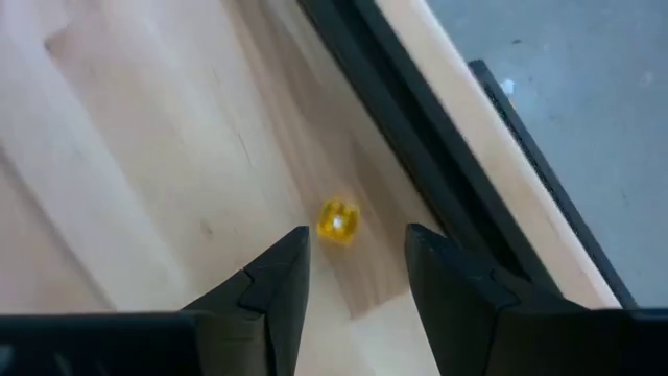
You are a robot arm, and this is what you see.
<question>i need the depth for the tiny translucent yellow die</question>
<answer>Close to 12.5 centimeters.</answer>
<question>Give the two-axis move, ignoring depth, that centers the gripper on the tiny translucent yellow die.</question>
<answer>Move 0.8 centimeters to the left and 0.1 centimeters up to align with the tiny translucent yellow die.</answer>
